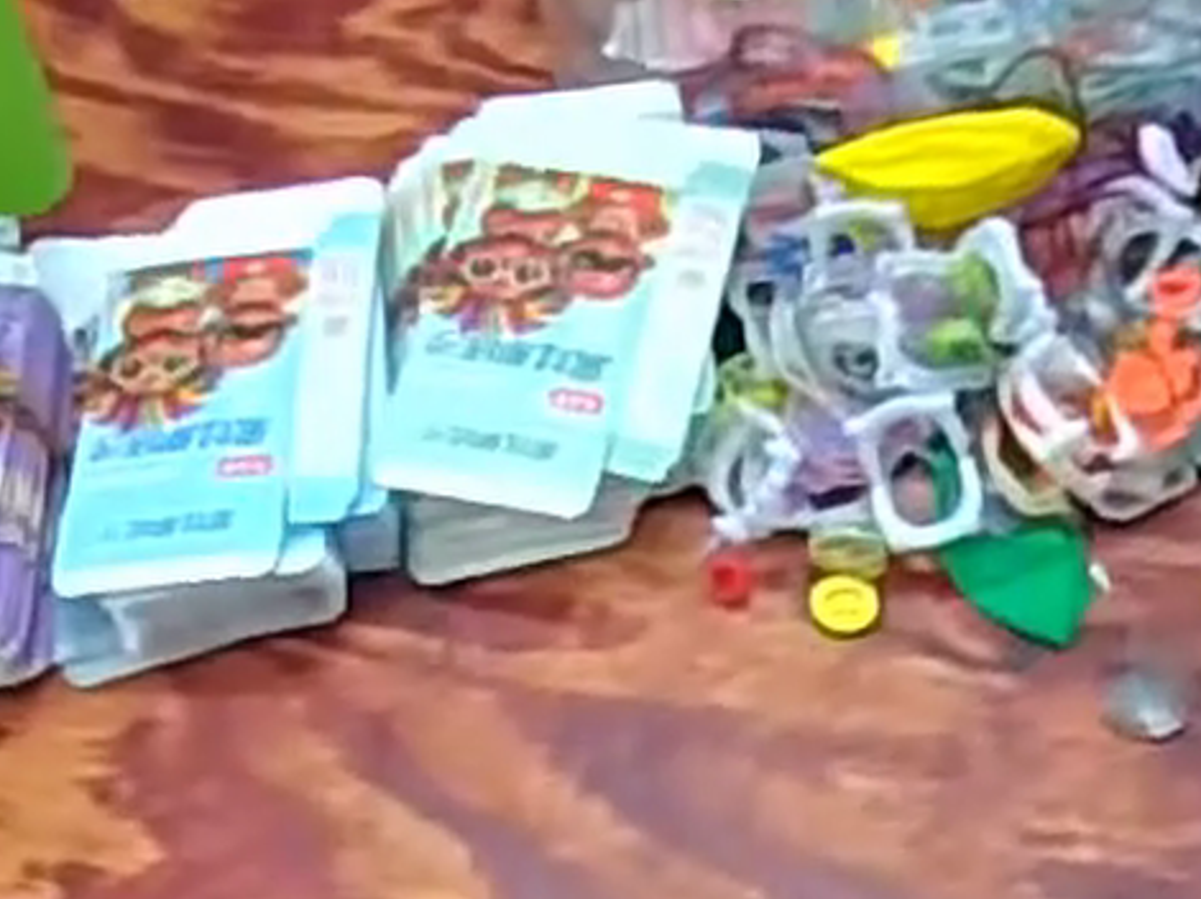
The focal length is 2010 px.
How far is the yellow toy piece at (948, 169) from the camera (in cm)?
58.5
